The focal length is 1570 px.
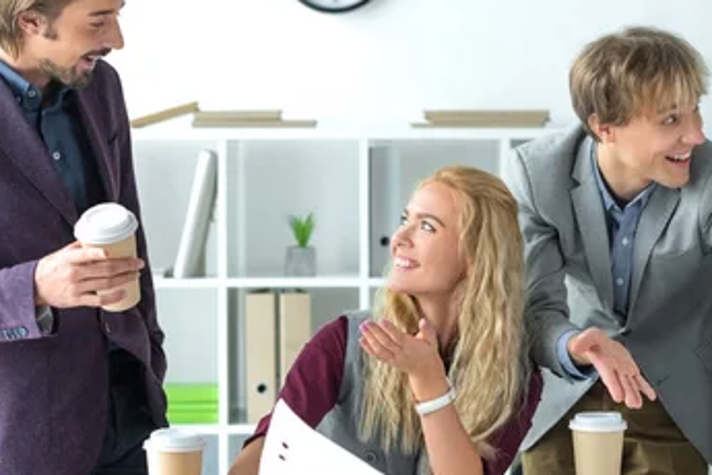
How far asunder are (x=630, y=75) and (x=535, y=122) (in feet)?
4.96

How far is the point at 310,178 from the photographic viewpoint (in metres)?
4.46

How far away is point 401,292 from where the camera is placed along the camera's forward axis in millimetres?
2522

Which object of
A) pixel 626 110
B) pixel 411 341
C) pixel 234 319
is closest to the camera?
pixel 411 341

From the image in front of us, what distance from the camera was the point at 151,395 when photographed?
8.72 ft

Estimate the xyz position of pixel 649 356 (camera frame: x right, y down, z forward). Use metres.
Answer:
(0.52, 0.21, 2.75)

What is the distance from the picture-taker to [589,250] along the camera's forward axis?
2.77 meters

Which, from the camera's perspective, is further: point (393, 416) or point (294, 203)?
point (294, 203)

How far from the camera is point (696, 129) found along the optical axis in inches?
104

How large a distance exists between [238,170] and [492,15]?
817mm

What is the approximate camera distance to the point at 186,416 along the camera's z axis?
428cm

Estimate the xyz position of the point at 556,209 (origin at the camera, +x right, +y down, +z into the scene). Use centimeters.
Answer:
(35, -5, 276)

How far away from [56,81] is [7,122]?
0.47ft

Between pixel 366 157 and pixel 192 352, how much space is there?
32.2 inches

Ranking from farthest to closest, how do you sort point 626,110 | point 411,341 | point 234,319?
point 234,319 → point 626,110 → point 411,341

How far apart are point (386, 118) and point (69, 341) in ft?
6.55

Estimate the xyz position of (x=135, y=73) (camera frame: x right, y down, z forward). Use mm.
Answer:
(-610, -454, 4387)

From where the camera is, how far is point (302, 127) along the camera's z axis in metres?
4.21

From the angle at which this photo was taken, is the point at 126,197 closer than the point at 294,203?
Yes

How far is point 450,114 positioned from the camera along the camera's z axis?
4.11 meters

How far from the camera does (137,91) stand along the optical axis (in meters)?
4.40

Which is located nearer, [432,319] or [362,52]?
[432,319]

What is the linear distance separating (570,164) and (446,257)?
42 cm
